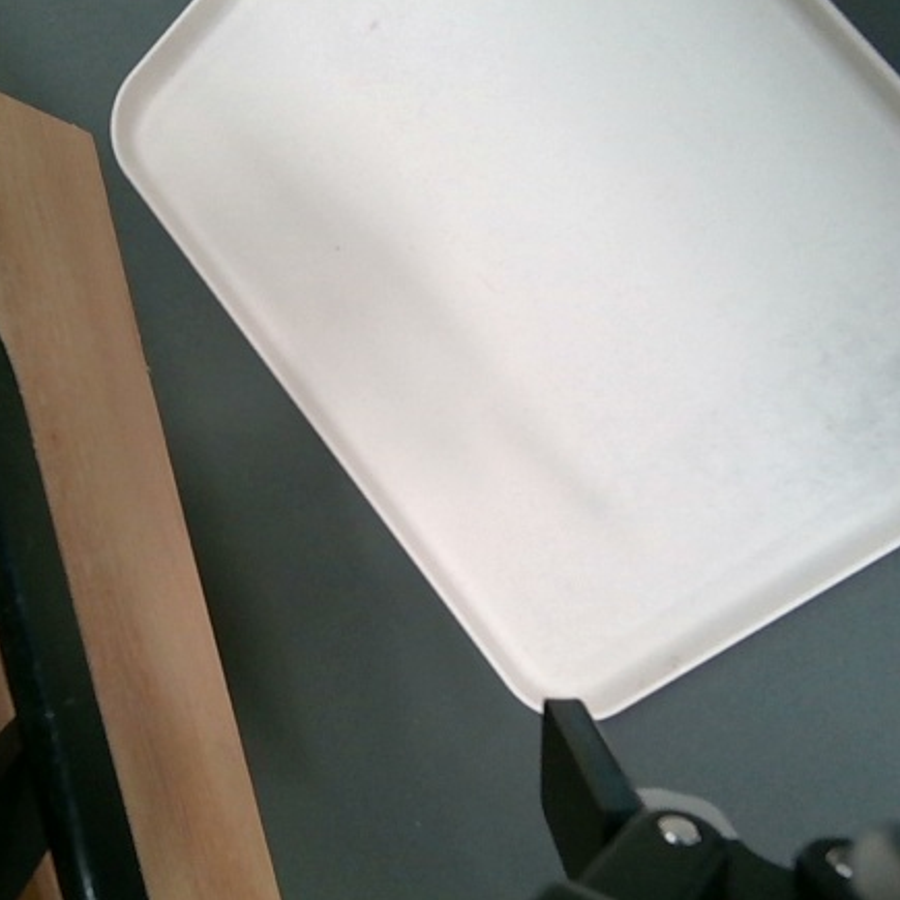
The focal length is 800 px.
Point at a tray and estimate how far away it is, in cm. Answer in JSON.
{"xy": [598, 245], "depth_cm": 34.0}
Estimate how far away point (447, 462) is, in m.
0.372
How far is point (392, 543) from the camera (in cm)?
38.8
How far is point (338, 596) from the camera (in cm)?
40.2
